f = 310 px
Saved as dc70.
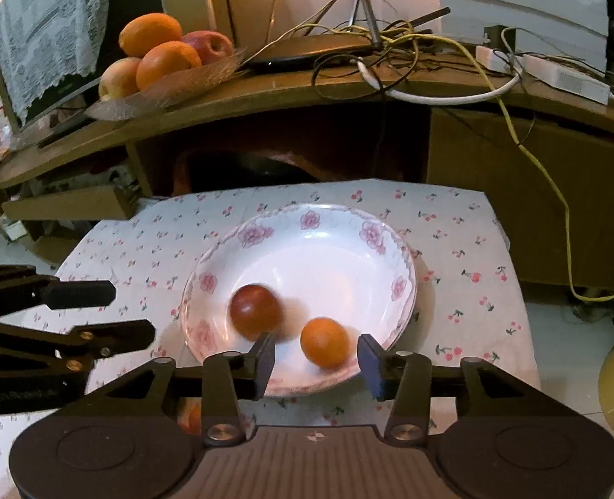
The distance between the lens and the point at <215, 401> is 6.9 cm.
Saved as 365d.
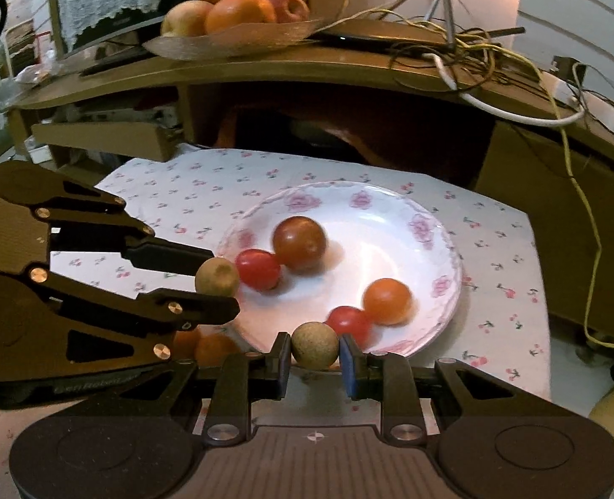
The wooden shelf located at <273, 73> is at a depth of 30.6 cm.
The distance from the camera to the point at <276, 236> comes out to 23.6 cm.
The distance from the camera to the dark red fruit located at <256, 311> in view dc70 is 21.4 cm.
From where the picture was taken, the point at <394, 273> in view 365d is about 23.8 cm away.
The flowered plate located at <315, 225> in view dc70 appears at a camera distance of 29.0 cm.
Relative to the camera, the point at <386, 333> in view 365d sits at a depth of 20.0 cm.
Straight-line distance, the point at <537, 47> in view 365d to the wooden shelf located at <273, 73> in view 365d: 49.8 cm.
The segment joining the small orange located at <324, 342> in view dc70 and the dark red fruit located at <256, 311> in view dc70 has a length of 5.6 cm.
